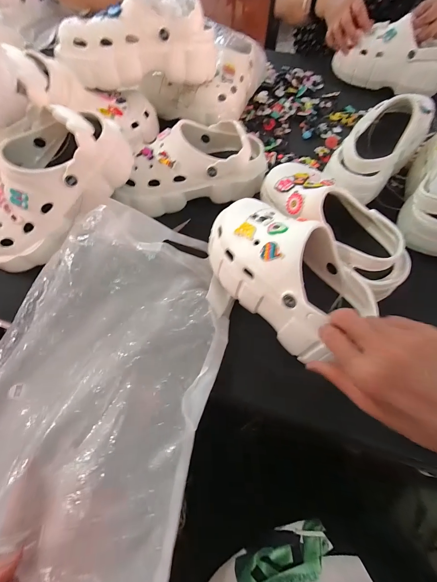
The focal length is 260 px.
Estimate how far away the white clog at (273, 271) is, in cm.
31.4
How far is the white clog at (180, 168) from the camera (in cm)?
43.3
